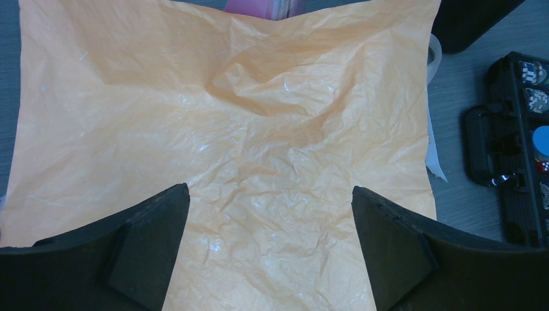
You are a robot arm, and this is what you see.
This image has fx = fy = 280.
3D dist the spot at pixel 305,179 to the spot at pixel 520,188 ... 33 cm
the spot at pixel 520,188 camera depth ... 41 cm
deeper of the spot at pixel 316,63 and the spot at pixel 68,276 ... the spot at pixel 316,63
